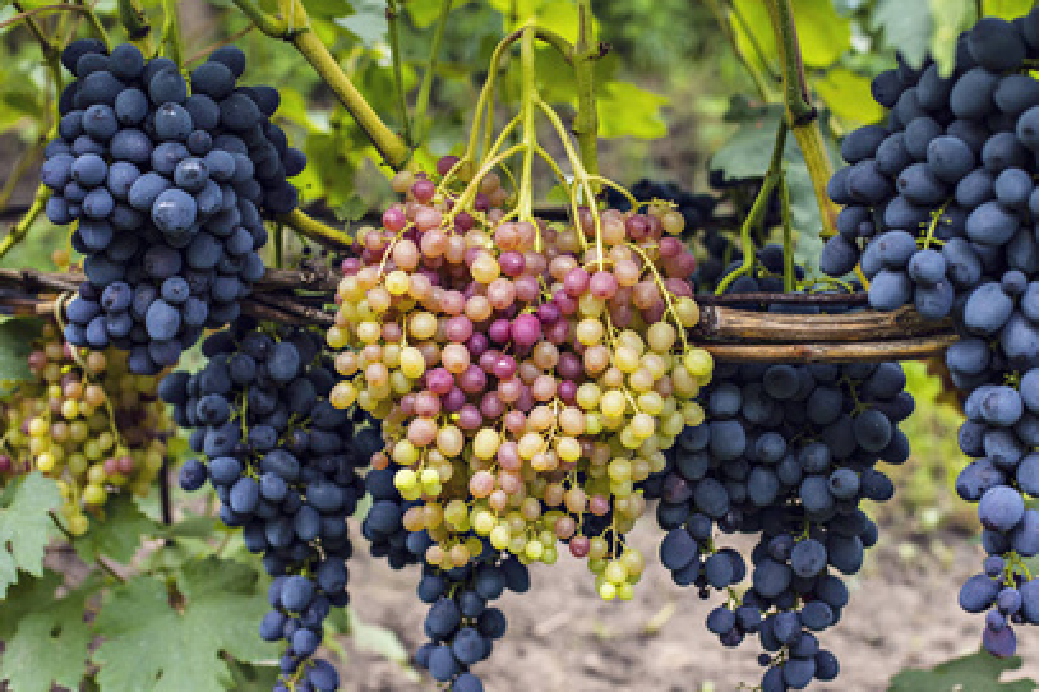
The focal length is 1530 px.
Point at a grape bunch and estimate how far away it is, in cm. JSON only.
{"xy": [522, 368], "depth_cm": 67.9}
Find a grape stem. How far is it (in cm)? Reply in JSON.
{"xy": [527, 131], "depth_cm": 70.9}
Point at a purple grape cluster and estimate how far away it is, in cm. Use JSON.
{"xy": [164, 195], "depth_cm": 69.0}
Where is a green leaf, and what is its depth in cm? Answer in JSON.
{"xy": [179, 644], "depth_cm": 94.5}
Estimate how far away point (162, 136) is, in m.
0.704
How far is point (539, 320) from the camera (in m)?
0.678
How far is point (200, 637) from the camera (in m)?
0.948
